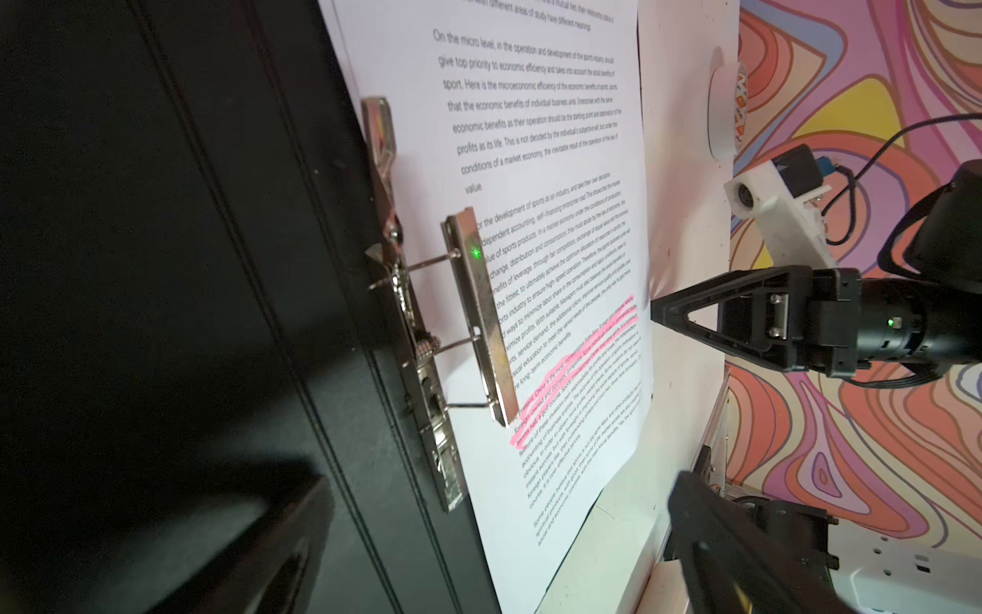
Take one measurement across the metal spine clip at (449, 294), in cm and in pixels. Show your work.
Actual size: about 3.4 cm
Opposite edges: (384, 309), (490, 285)
Size in pixels = sqrt((490 - 384)^2 + (309 - 285)^2) = 109 px
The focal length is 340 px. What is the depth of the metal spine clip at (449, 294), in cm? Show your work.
Depth = focal length * actual size / size in pixels = 340 * 3.4 / 109 = 10.6 cm
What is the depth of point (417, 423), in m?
0.12
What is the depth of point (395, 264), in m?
0.10
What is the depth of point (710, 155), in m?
0.40
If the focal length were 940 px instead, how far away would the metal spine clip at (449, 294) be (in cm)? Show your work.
Depth = focal length * actual size / size in pixels = 940 * 3.4 / 109 = 29.3 cm
